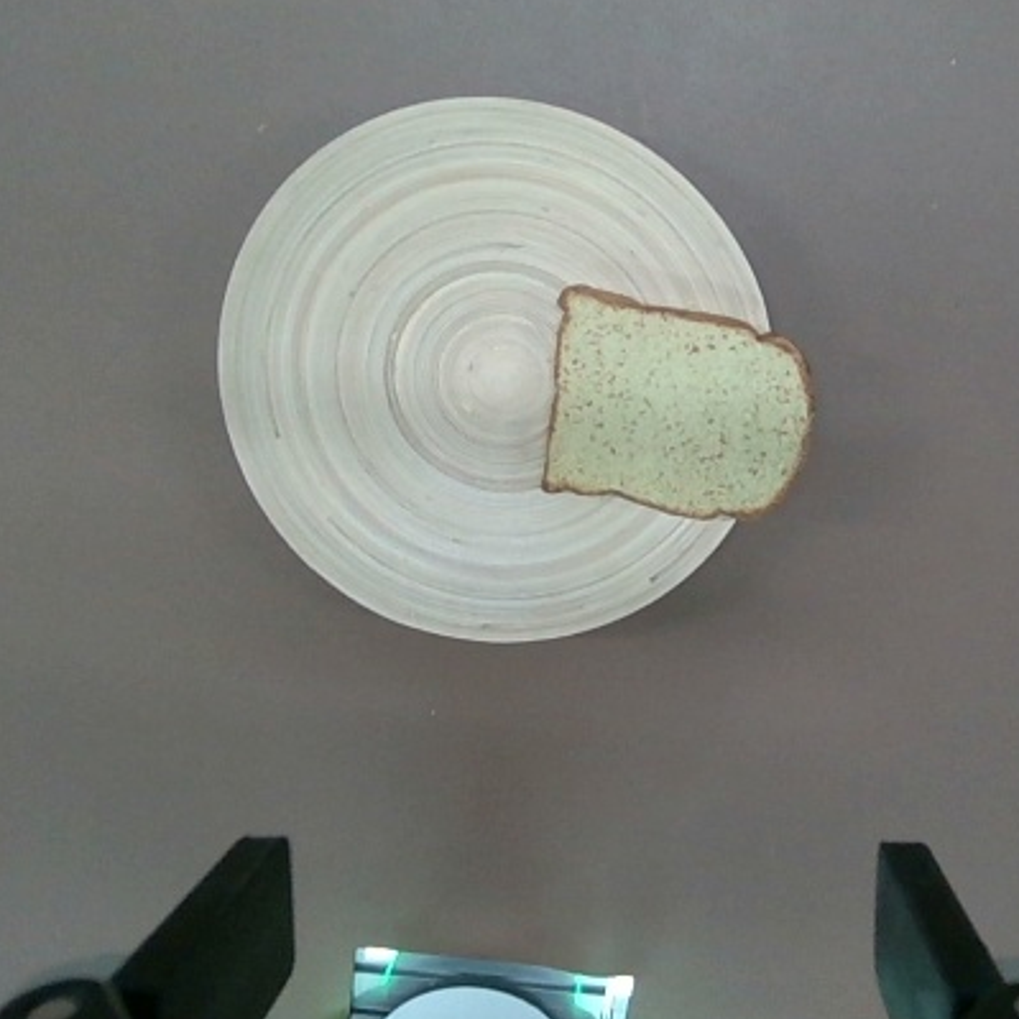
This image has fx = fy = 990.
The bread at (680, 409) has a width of 14 centimeters.
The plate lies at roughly 54 centimeters from the camera.
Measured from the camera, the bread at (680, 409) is 53 centimeters away.
